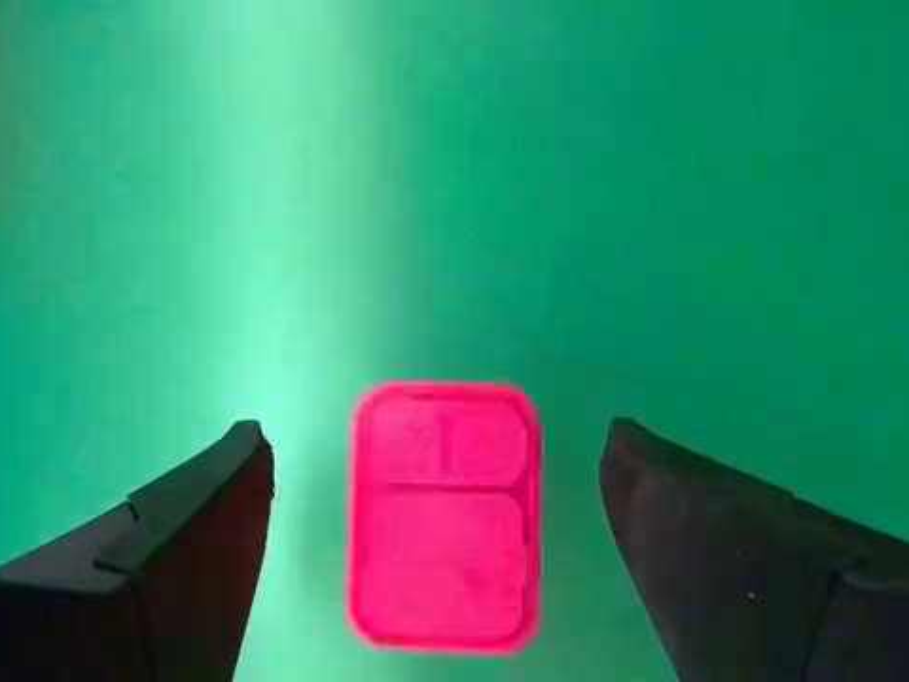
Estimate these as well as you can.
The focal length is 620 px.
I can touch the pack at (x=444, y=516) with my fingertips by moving 6 millimetres to the right, 36 millimetres down and 32 millimetres forward.
